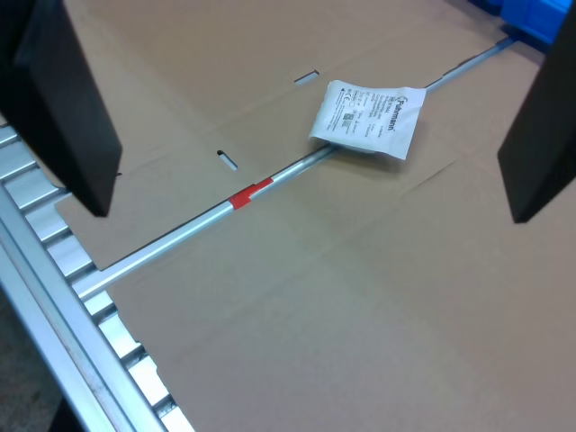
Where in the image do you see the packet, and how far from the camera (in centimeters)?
(369,120), 46.3 centimeters

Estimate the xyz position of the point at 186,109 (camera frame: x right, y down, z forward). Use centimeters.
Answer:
(-9.5, -9.6, 50.9)

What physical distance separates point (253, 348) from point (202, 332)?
0.121 feet

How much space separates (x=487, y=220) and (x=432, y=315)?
0.099 metres

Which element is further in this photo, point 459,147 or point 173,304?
point 459,147

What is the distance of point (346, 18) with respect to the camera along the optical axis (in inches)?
23.64

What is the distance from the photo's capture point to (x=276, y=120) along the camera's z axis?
1.650 feet

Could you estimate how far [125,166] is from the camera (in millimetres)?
465

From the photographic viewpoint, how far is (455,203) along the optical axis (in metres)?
0.446

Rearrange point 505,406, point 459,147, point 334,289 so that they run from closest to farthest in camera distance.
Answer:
1. point 505,406
2. point 334,289
3. point 459,147

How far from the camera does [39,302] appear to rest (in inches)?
15.22

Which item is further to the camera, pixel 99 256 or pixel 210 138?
pixel 210 138

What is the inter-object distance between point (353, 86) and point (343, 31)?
12.4 centimetres

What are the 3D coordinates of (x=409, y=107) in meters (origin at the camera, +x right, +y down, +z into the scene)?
(0.099, -0.089, 0.464)

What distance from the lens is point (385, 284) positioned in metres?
0.400

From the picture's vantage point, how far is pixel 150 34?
22.69 inches

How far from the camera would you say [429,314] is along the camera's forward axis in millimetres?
386

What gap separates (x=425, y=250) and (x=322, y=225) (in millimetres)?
79
